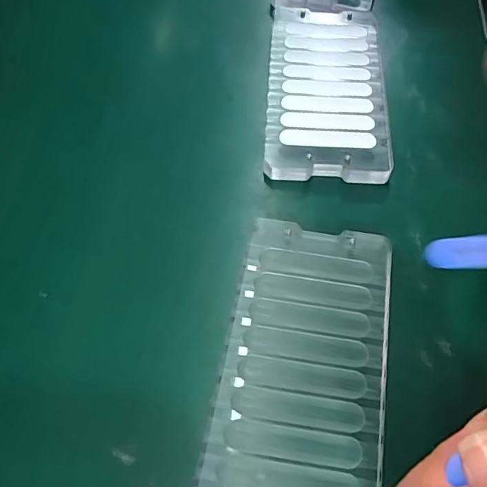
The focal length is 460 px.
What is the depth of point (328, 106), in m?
0.264
